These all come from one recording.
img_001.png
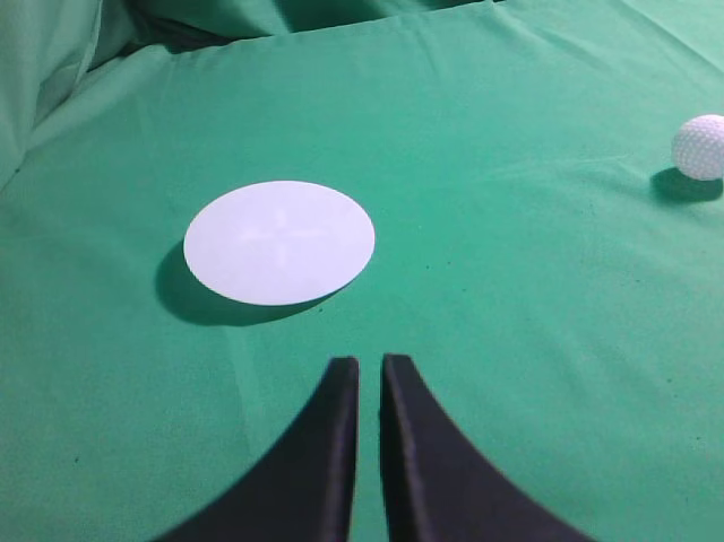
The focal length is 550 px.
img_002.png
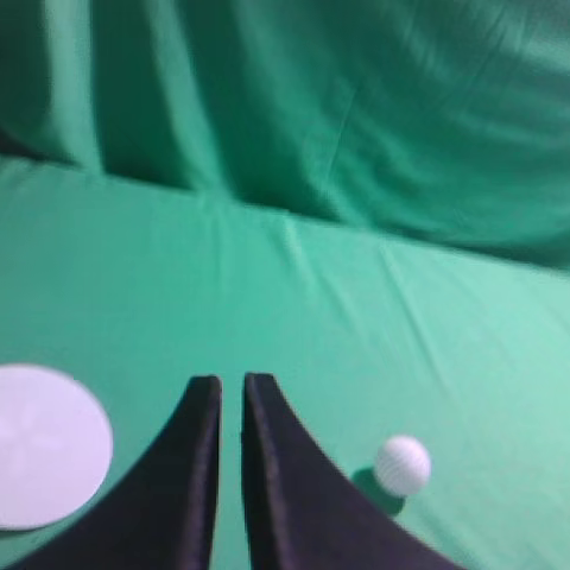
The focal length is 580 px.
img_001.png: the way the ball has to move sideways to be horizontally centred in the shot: left.
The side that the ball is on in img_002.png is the right.
